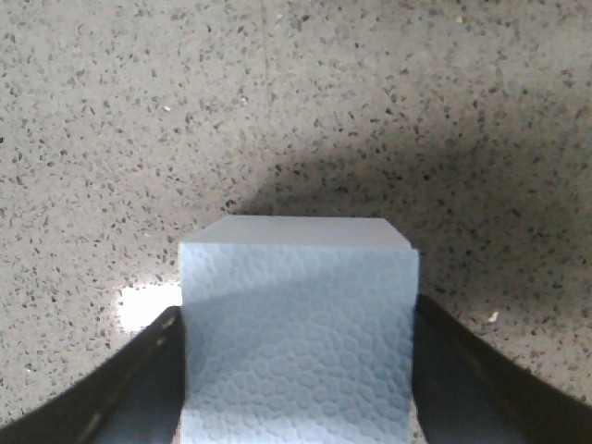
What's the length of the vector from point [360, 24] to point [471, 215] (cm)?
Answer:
8.1 centimeters
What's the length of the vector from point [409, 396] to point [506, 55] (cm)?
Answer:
12.2 centimeters
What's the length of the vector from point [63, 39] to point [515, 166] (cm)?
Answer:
17.7 centimeters
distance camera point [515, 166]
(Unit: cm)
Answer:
16.5 centimeters
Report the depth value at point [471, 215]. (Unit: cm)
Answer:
16.8 centimeters
